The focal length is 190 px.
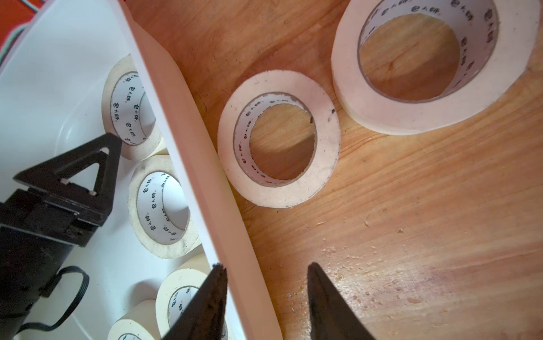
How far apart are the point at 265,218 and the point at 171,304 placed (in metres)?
0.149

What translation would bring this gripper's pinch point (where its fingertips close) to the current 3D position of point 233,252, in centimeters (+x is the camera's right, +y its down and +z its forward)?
(-2.8, 1.5, 6.2)

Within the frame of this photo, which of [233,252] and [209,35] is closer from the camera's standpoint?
[233,252]

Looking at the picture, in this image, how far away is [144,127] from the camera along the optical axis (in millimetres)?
272

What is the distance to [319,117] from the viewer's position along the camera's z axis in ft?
0.523

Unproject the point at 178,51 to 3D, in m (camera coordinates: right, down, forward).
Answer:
(-0.114, -0.141, 0.249)

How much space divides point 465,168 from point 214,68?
26.3cm

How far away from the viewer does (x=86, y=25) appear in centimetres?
22.8

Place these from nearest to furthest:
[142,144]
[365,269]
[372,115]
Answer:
[372,115] → [365,269] → [142,144]

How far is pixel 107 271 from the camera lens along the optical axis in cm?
32.0

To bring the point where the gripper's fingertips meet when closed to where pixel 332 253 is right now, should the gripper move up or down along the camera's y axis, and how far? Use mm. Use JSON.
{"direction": "down", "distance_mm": 32}

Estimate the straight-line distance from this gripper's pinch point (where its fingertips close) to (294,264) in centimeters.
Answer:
12.7

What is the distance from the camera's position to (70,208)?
17.8cm

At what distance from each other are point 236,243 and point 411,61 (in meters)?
0.213

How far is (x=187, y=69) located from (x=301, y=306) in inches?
11.69

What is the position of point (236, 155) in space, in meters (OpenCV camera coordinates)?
(-0.029, -0.010, 0.187)

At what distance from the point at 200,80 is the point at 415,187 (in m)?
0.255

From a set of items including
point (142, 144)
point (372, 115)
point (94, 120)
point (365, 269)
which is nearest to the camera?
point (372, 115)

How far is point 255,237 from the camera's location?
222 millimetres

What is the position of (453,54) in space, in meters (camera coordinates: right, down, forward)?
(0.153, -0.085, 0.154)

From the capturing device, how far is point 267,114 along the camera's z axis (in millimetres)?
211

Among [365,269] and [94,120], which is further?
[94,120]

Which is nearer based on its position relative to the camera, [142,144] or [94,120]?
[142,144]

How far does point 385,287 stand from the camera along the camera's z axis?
17.9 cm

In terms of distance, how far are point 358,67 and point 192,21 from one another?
0.701 ft

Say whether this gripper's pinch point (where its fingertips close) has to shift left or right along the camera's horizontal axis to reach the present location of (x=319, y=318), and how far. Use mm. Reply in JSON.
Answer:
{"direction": "right", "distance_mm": 21}

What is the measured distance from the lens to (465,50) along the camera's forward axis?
0.487ft
